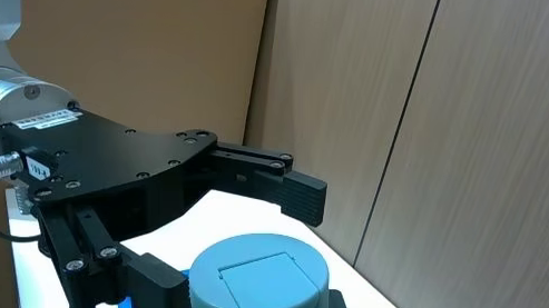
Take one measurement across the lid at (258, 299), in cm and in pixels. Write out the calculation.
True size: about 4.2 cm
Edge pixels: (190, 299), (329, 299)
Size in pixels = 329 - 190 = 139 px
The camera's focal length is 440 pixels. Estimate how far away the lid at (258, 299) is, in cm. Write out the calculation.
Distance from the camera = focal length * true size / size in pixels = 440 * 4.2 / 139 = 13.3 cm
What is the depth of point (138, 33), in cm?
78.6
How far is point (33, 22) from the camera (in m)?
0.70
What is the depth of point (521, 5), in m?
0.48
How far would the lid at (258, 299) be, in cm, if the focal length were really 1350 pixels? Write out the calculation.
Distance from the camera = focal length * true size / size in pixels = 1350 * 4.2 / 139 = 40.8 cm
